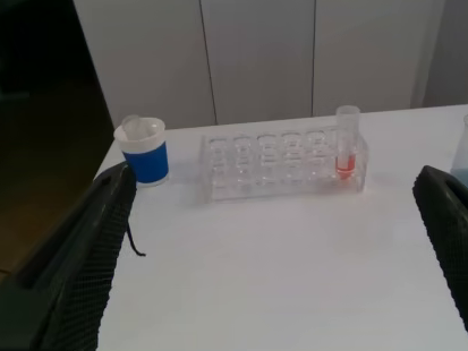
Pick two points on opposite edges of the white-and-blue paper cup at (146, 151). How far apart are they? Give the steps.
Actual span ≈ 6.2 cm
Opposite edges: (127, 159), (165, 145)
Span in pixels = √((165 - 127)² + (159 - 145)²) = 40 px
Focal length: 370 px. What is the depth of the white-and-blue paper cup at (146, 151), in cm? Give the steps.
Depth = focal length × actual span / span in pixels = 370 × 6.2 / 40 = 57.4 cm
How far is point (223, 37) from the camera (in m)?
1.31
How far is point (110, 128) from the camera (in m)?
2.44
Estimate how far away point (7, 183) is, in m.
2.02
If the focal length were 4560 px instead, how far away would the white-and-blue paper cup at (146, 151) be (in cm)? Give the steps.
Depth = focal length × actual span / span in pixels = 4560 × 6.2 / 40 = 706.8 cm
